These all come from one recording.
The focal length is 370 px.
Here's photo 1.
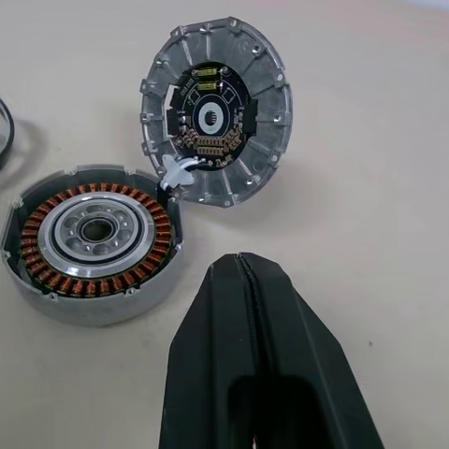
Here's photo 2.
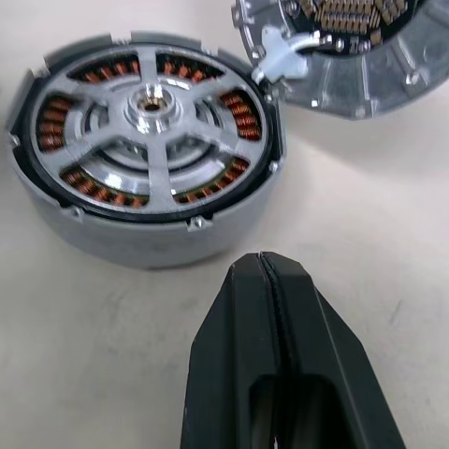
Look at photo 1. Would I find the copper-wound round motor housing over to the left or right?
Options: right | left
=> left
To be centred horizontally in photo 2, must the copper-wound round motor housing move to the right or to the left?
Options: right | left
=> right
